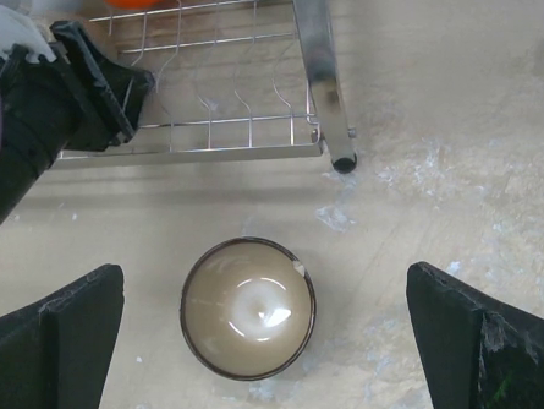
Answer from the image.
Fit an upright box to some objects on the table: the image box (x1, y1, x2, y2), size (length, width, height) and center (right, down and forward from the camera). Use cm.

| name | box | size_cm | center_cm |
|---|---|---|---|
| beige bowl | [181, 238, 315, 381] | [11.0, 10.5, 5.5] | [-1.6, 8.9, 41.0] |

